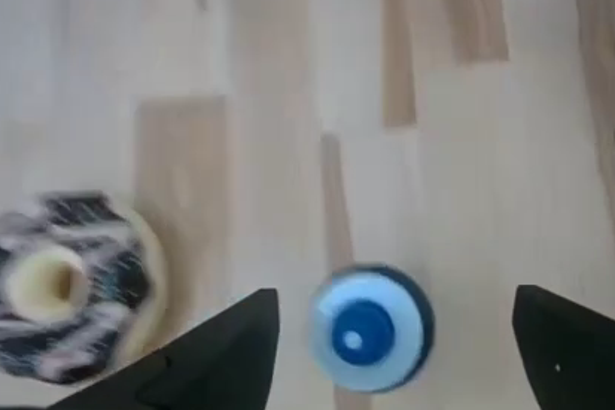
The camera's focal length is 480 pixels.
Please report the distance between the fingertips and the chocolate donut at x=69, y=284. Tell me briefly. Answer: The gap between the jaw tips and the chocolate donut at x=69, y=284 is about 6.1 in.
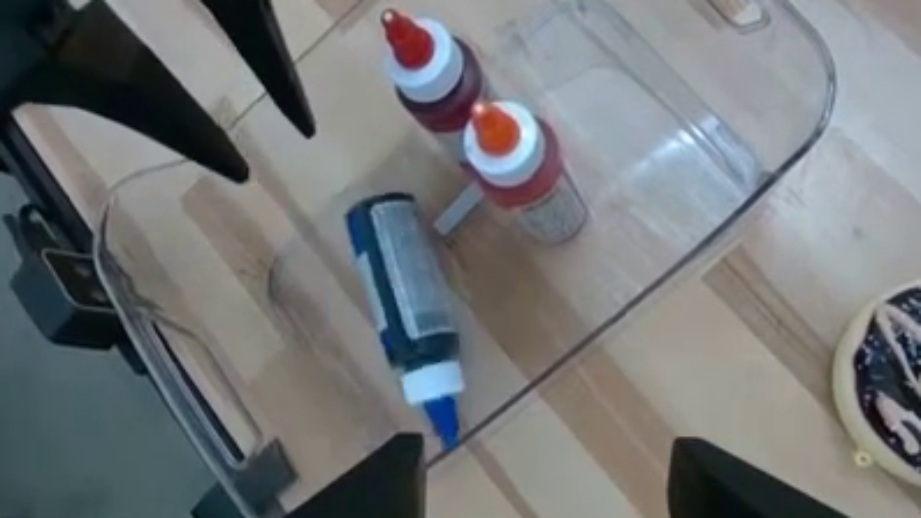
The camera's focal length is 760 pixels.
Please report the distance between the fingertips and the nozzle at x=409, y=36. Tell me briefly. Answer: The gap between the jaw tips and the nozzle at x=409, y=36 is about 8.2 in.
